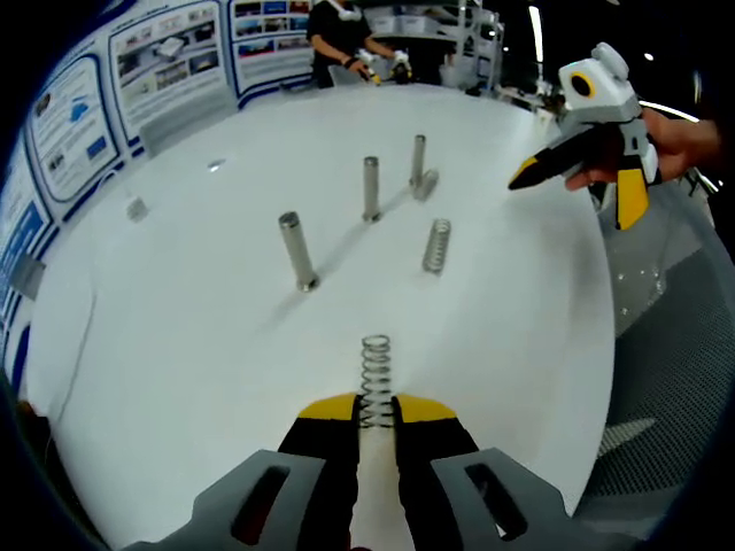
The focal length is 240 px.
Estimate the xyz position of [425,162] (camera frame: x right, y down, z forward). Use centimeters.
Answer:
(7.2, -15.9, 29.4)

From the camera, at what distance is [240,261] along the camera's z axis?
0.183 meters

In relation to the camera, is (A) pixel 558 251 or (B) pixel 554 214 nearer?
(A) pixel 558 251

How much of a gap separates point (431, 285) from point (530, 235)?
13.1cm

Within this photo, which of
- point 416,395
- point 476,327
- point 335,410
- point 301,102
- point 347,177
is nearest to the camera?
point 335,410

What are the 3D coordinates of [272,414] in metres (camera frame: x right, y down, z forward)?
(-0.054, 0.074, 0.111)

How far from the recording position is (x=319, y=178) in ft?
0.868

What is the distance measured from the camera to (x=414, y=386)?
12.3cm

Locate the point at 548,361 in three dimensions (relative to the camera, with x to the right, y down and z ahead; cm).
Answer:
(11.9, 5.4, 12.6)

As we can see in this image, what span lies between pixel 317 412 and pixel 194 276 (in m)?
0.171

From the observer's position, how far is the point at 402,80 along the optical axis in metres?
1.090

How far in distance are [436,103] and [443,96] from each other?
260 mm

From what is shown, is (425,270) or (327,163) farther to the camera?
(327,163)

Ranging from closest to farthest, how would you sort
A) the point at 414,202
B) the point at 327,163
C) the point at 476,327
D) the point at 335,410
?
the point at 335,410, the point at 476,327, the point at 414,202, the point at 327,163

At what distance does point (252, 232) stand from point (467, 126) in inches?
20.36

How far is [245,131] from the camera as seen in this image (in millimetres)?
465

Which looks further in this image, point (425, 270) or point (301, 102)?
point (301, 102)

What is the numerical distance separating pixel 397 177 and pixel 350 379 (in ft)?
0.742

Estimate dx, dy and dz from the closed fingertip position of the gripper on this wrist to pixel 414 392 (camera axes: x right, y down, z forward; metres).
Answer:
(0.019, 0.002, 0.006)

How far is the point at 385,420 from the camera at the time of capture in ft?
0.368

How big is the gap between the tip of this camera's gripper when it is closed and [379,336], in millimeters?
37

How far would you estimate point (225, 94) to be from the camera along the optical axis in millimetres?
643

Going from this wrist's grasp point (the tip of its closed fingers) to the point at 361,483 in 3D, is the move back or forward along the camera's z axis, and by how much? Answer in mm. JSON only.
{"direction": "back", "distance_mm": 26}

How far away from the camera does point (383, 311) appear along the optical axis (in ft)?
0.505

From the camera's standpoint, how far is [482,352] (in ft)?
0.439

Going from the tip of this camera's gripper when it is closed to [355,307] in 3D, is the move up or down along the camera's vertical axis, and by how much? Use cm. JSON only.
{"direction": "up", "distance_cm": 4.2}

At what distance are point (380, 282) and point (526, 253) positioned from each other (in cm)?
13.8
